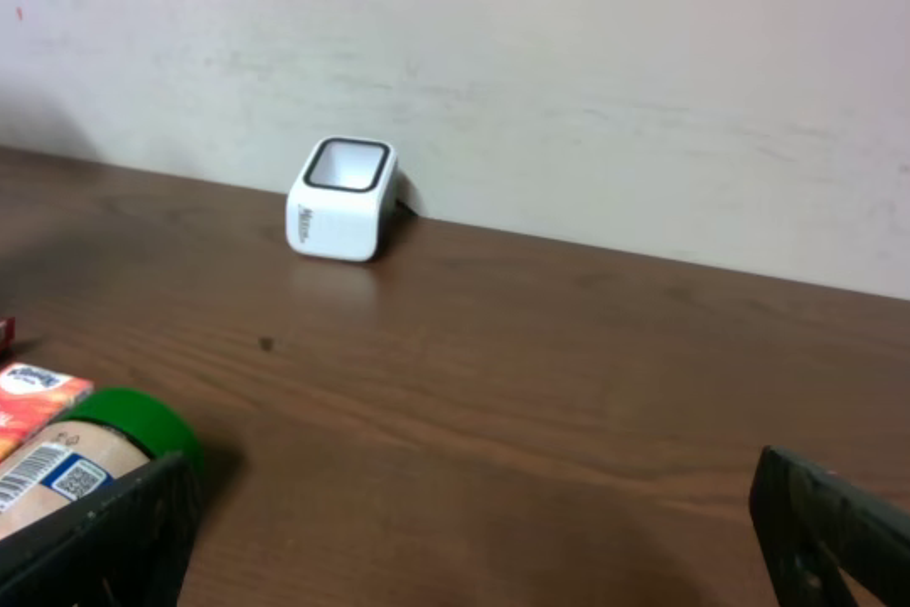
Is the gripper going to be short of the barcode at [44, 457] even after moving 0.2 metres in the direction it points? no
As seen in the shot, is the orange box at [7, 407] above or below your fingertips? above
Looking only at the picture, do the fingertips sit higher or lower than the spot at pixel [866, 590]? higher
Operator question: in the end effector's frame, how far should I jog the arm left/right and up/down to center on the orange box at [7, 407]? left by 0.245 metres, then down by 0.099 metres
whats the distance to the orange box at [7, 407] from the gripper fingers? 0.311 metres
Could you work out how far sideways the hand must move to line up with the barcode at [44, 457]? left by 0.168 metres
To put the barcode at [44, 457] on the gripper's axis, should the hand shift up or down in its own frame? down
